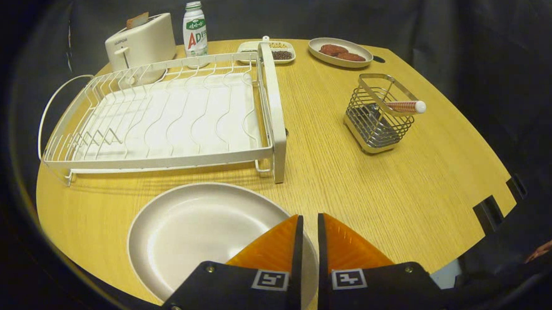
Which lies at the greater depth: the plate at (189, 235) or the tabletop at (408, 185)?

The tabletop is deeper.

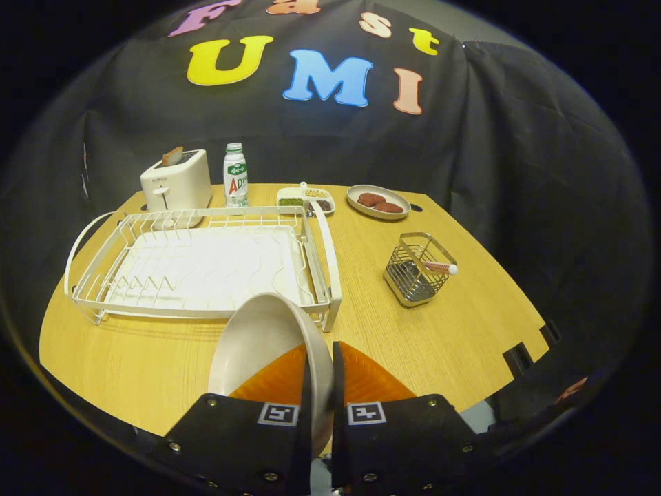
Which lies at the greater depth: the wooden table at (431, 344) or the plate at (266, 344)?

The wooden table is deeper.

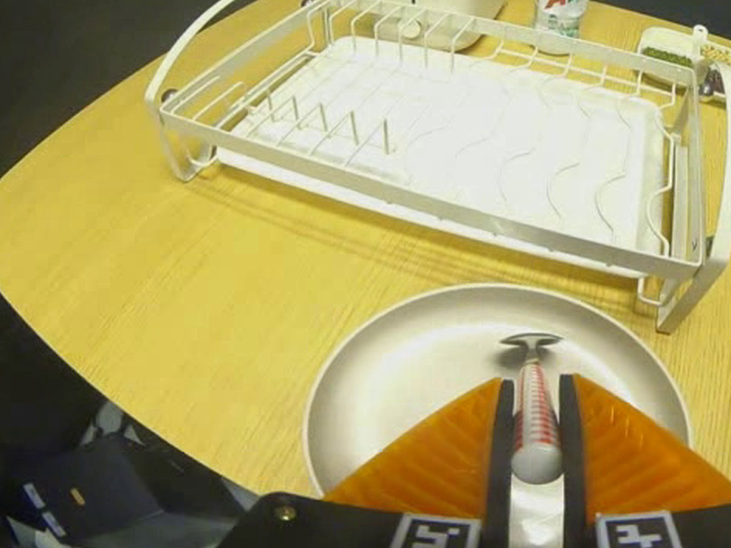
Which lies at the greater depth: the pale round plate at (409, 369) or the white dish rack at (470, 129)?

The white dish rack is deeper.

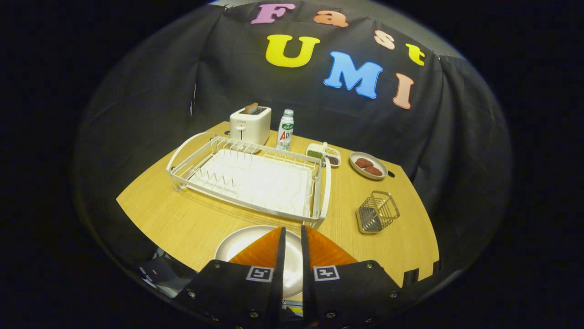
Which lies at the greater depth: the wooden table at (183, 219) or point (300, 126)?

Point (300, 126) is deeper.

